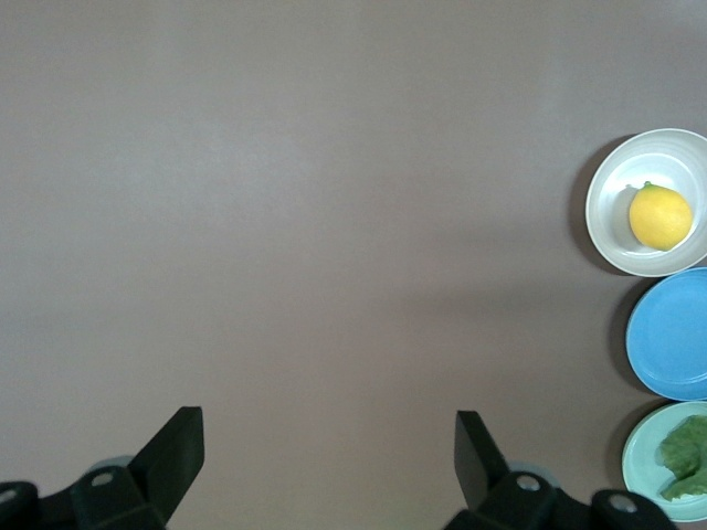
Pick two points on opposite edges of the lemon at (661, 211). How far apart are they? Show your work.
Physical size: about 7.7 cm
Edges: (651, 248), (668, 188)
Apparent size = sqrt((668 - 651)^2 + (248 - 188)^2) = 62 px
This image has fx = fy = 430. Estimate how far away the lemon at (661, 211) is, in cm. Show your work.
Distance = focal length * physical size / apparent size = 430 * 7.7 / 62 = 53.4 cm
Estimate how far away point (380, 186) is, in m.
0.596
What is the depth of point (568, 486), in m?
0.665
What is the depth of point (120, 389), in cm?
64.7
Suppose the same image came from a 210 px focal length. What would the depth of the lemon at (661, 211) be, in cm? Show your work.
Distance = focal length * physical size / apparent size = 210 * 7.7 / 62 = 26.1 cm
